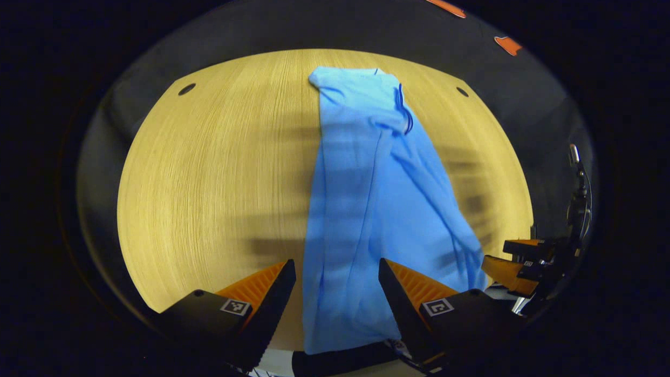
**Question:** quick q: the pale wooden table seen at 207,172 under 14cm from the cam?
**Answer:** no

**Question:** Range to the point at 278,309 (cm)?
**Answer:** 8cm.

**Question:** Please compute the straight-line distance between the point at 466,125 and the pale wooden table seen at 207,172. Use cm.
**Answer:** I'd say 55cm.

